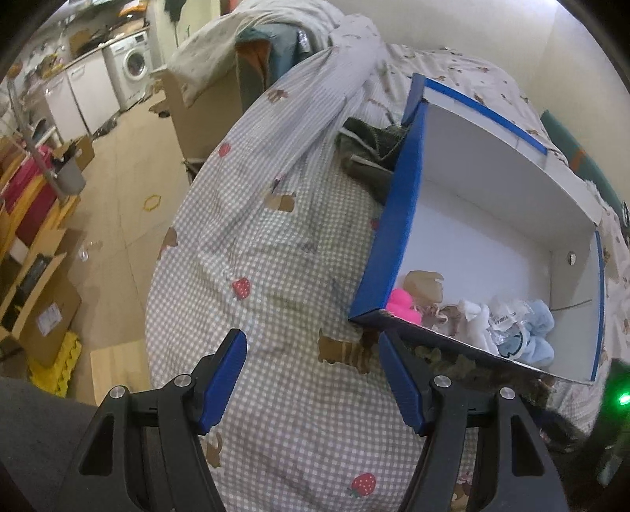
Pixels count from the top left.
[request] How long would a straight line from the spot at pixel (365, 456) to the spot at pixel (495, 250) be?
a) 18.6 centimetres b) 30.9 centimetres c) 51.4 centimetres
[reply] b
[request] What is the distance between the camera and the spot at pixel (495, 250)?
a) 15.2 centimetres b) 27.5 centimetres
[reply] b
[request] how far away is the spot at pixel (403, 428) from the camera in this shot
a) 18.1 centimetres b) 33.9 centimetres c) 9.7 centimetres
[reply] a
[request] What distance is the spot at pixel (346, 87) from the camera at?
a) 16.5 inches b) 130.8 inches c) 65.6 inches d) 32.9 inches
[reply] a
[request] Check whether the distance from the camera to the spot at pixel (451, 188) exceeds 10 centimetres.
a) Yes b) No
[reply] a
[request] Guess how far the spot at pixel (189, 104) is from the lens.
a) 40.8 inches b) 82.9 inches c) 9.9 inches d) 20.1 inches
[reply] d
